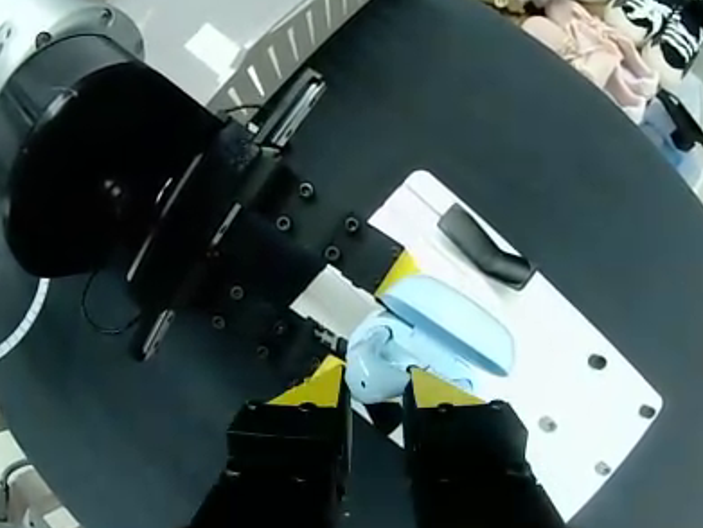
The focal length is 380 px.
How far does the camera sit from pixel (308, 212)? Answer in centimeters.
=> 13.2
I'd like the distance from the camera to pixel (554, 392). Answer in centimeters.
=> 24.3
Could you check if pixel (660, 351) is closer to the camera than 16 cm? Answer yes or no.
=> no
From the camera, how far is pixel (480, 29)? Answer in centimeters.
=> 27.5
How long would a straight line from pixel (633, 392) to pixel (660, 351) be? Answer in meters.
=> 0.047
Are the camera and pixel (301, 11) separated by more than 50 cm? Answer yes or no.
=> no
